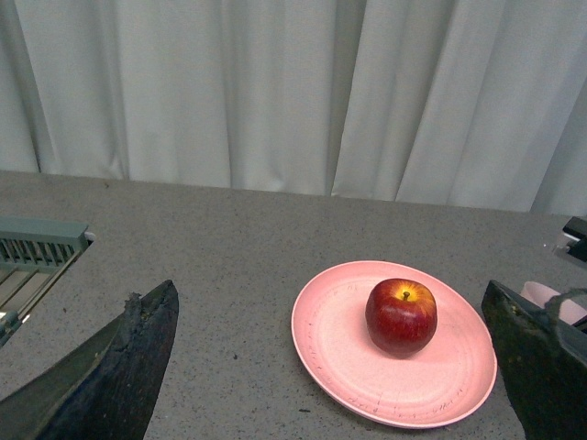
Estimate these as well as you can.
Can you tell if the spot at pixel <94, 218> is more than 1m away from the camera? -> No.
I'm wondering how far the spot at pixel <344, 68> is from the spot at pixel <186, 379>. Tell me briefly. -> That's roughly 0.530m.
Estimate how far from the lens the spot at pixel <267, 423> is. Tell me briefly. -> It's 0.348m away.
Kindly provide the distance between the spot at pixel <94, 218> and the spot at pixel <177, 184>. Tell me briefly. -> Straight line: 0.176m.
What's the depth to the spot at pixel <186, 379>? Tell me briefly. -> That's 0.384m.
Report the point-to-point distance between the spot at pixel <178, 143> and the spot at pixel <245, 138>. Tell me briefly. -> Approximately 0.131m.
